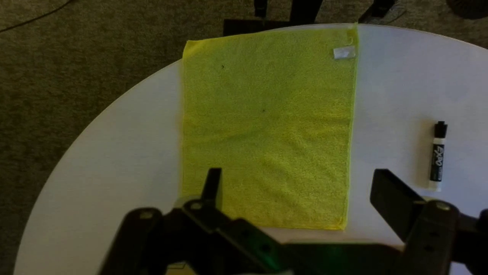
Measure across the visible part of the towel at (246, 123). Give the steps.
Physical size ≈ 32.4 cm
Endpoints: (180, 120), (351, 128)
Size in pixels = √((351 - 180)² + (128 - 120)²) = 171 px
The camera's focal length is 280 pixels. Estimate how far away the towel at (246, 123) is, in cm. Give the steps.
Depth = focal length · physical size / size in pixels = 280 · 32.4 / 171 = 53.1 cm
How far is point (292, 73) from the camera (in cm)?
50.9
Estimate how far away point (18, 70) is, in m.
1.466
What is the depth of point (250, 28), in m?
1.249
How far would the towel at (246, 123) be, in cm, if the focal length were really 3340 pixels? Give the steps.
Depth = focal length · physical size / size in pixels = 3340 · 32.4 / 171 = 632.8 cm
